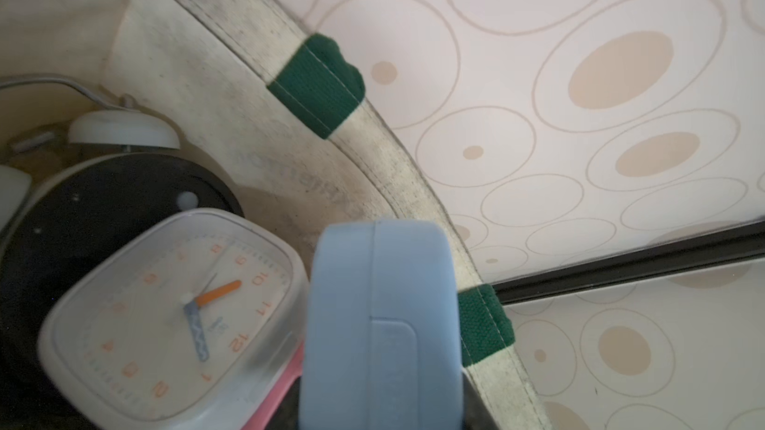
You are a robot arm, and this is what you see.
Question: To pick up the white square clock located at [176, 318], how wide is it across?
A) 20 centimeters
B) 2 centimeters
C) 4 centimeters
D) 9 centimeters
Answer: D

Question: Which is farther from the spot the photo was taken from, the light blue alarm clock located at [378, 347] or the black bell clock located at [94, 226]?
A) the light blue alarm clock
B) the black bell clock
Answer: B

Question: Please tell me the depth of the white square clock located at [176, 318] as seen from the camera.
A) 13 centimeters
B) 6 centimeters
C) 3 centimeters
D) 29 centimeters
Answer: A

